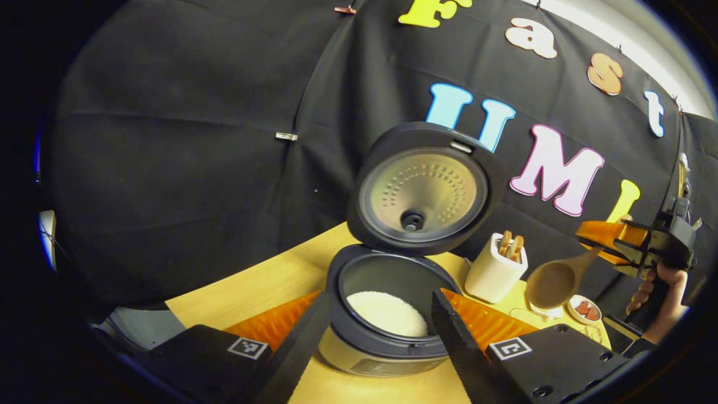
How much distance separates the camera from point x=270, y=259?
around 52.3 cm

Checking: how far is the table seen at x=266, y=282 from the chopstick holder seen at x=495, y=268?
around 55.9 cm

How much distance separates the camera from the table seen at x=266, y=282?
around 44.6 cm

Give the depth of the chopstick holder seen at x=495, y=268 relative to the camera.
around 50.8 cm

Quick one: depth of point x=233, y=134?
around 69.5 cm

